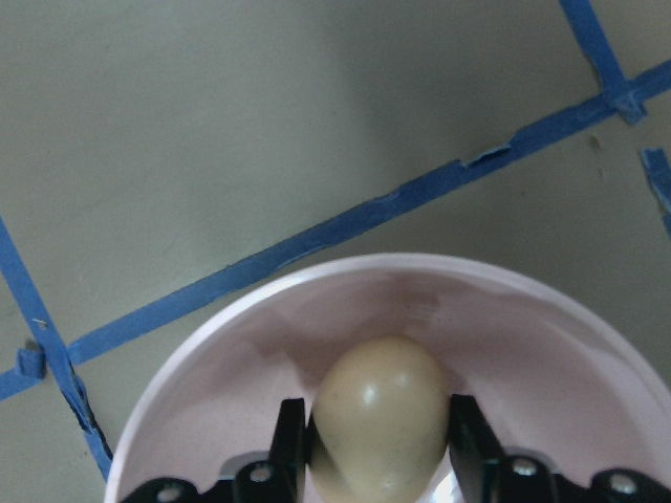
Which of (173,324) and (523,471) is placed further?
(173,324)

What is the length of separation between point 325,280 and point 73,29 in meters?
0.138

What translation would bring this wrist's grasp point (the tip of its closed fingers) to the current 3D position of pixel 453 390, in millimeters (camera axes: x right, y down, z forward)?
(30, -7, 17)

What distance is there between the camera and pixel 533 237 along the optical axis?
0.597ft

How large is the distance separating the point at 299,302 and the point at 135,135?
0.093 meters

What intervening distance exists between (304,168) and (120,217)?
0.244 feet

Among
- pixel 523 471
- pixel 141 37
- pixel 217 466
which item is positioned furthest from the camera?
pixel 141 37

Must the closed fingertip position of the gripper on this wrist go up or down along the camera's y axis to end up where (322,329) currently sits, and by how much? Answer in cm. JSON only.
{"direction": "up", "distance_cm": 3.1}

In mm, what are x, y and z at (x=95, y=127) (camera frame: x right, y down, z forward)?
(-94, -48, 187)

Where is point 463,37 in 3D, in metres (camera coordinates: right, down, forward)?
(0.046, -0.079, 0.179)

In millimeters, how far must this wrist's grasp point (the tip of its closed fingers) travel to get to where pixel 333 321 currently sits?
38

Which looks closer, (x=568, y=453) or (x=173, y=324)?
(x=568, y=453)

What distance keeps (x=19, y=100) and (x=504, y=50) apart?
7.34 inches

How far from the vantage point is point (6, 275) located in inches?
7.54

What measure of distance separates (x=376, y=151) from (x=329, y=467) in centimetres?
11.1

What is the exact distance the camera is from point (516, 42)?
0.179 meters

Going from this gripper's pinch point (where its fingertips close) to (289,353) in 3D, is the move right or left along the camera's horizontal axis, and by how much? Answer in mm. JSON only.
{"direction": "left", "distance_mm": 30}

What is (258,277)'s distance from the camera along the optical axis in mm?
187

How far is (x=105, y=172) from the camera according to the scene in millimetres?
188

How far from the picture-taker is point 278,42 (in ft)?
0.598

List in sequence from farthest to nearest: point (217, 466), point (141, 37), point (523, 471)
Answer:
point (141, 37)
point (217, 466)
point (523, 471)

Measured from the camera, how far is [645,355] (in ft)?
0.600

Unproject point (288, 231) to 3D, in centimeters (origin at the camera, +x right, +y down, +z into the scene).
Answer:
(-2.0, -0.7, 18.6)

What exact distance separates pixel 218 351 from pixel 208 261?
0.049m

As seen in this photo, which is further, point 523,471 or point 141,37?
point 141,37

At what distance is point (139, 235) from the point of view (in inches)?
7.42

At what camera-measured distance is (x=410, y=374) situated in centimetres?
14.8
